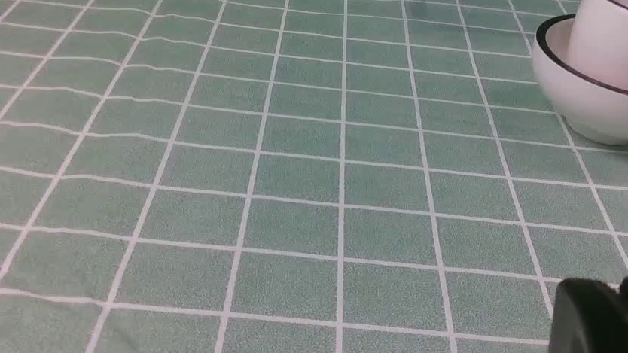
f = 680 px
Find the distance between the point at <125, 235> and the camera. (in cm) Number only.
31.9
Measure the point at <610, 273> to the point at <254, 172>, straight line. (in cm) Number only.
18.7
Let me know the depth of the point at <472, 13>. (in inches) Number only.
22.1
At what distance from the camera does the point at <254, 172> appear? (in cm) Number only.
36.5
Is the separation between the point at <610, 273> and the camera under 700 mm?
yes
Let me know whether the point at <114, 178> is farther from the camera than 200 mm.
yes
